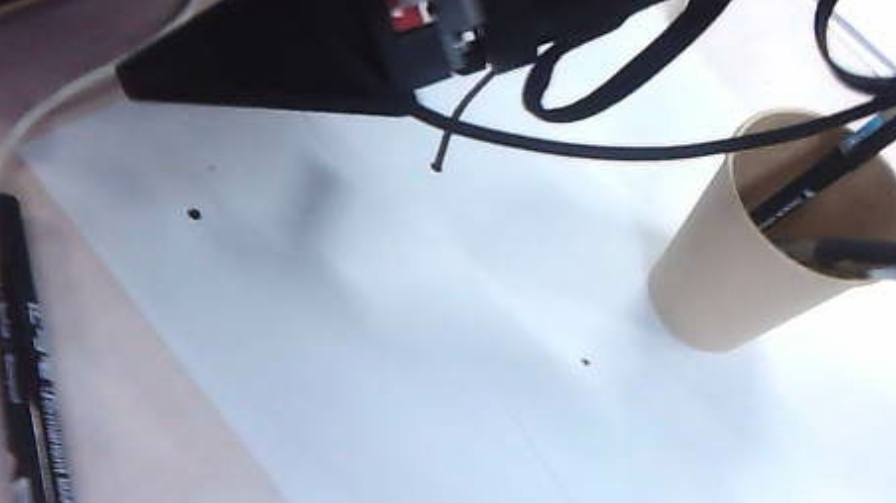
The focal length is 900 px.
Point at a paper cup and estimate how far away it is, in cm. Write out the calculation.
Pixel: (726, 286)
Edge pixels: (651, 292), (893, 173)
Apparent span = √((893 - 651)² + (292 - 173)²) = 270 px
Real span ≈ 10.8 cm
Depth = focal length · real span / apparent span = 900 · 10.8 / 270 = 36.0 cm
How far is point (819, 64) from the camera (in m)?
0.506
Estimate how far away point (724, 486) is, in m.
0.366
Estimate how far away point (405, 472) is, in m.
0.334
